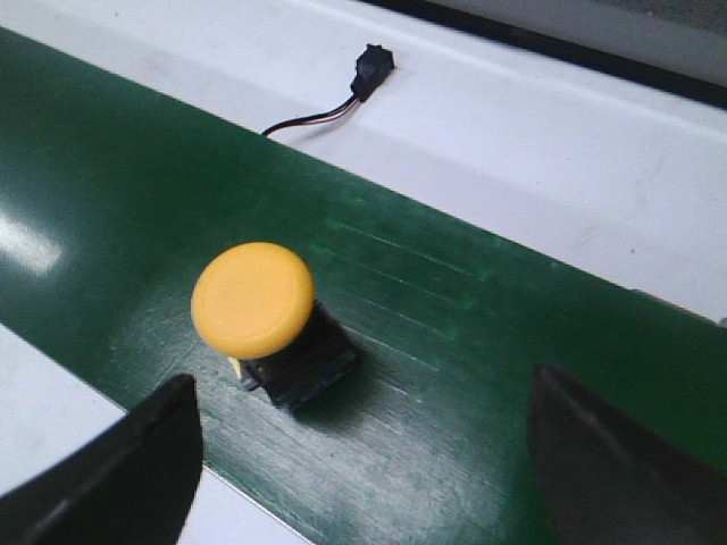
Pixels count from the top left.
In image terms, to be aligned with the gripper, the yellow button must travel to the right.
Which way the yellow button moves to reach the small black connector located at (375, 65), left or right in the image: right.
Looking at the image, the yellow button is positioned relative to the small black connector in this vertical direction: down.
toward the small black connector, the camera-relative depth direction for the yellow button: farther
